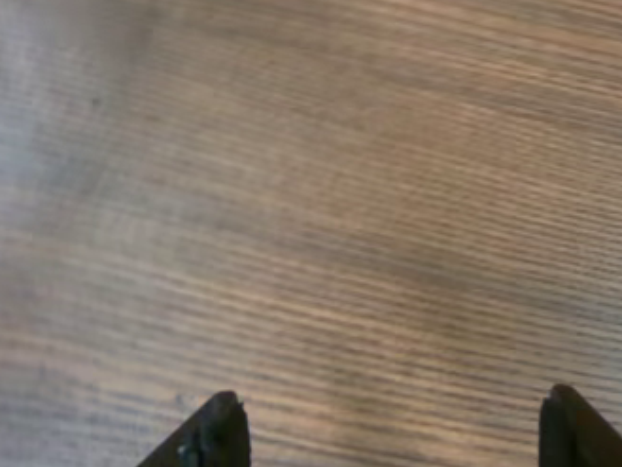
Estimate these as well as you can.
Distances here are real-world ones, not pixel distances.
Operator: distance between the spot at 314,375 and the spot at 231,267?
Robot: 1.4 inches
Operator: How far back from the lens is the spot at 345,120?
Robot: 6.5 inches
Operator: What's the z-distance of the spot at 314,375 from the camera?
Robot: 6.4 inches
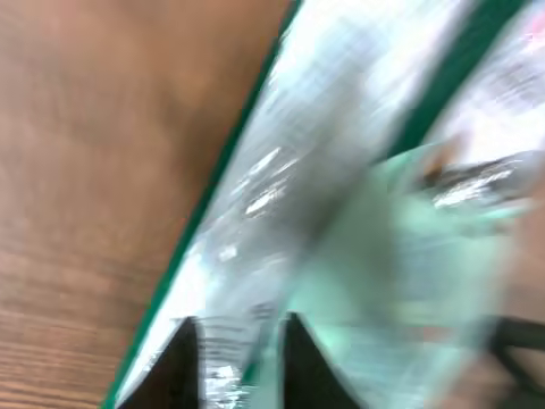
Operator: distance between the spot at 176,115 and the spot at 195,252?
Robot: 2.0 inches
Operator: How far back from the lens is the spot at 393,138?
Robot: 5.2 inches
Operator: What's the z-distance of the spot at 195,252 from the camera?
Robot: 5.3 inches
